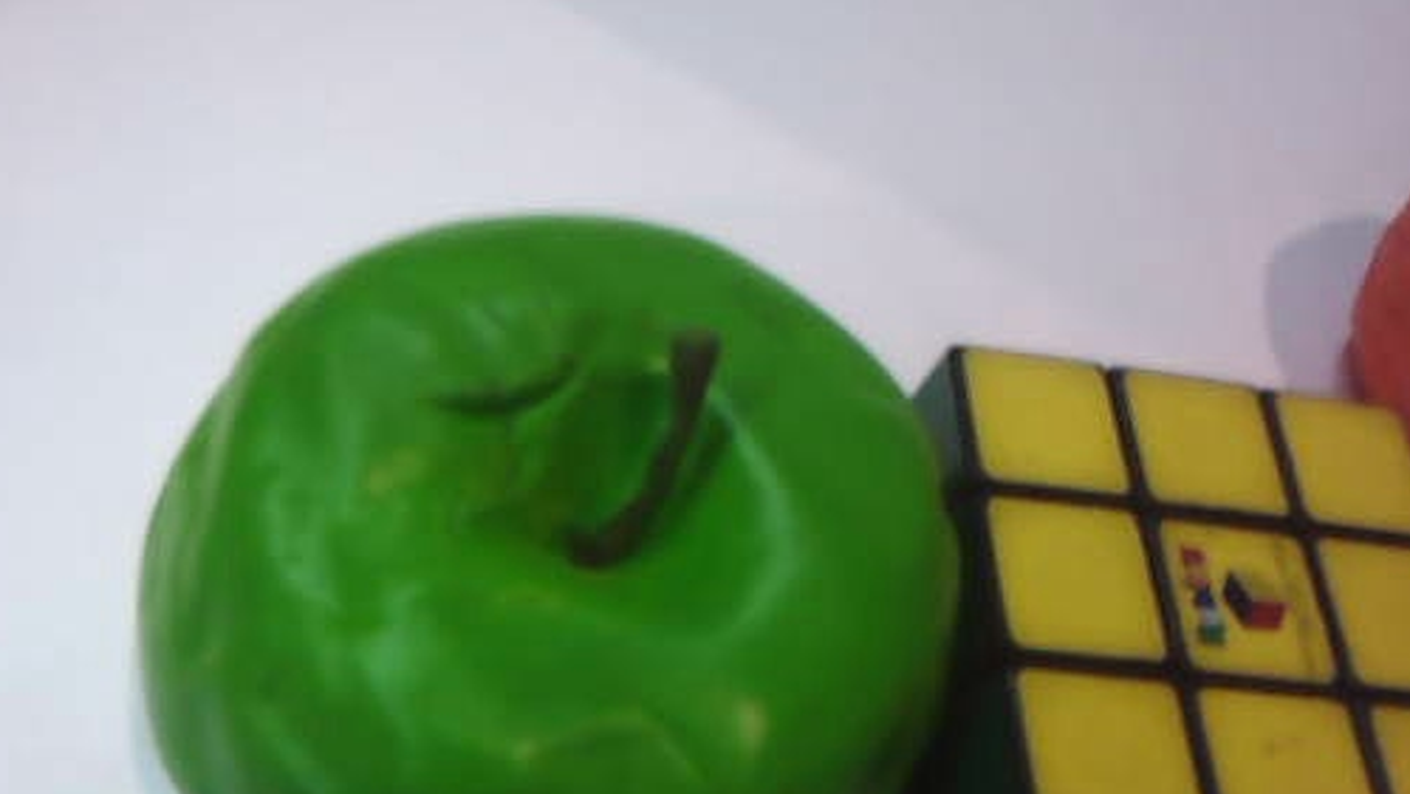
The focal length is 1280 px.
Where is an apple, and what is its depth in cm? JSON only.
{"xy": [555, 563], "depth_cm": 10.8}
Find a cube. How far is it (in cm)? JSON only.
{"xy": [1182, 789], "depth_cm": 11.9}
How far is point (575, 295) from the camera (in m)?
0.114
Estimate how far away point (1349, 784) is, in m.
0.123
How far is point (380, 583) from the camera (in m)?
0.102
